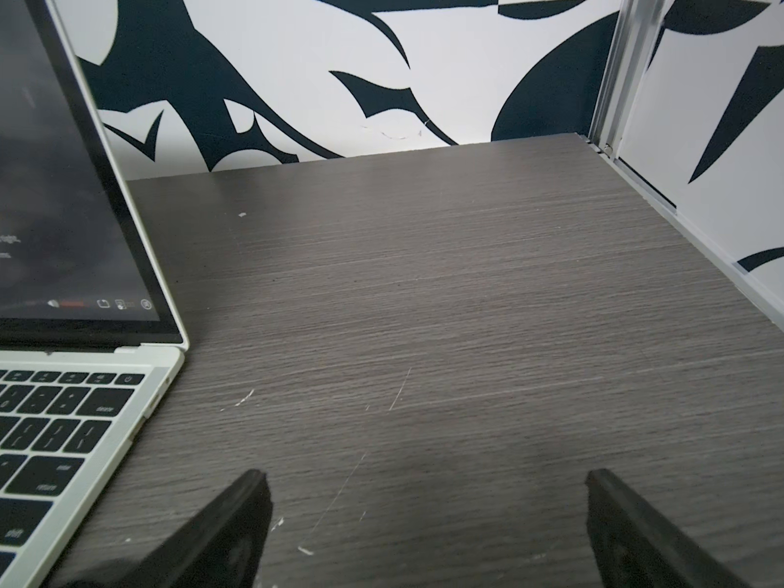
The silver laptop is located 25.8 centimeters from the end effector's fingertips.
